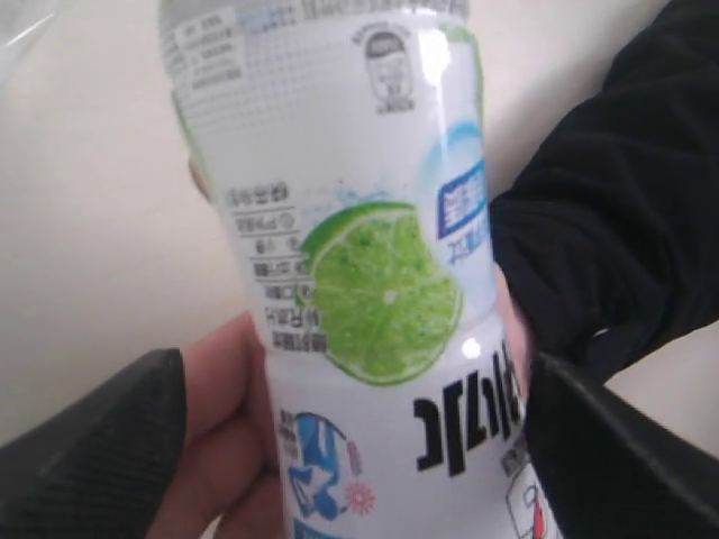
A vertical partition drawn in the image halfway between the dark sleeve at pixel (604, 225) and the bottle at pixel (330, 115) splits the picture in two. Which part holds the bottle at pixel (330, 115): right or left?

Left

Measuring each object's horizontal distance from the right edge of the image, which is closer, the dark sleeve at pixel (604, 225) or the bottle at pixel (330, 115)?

The dark sleeve

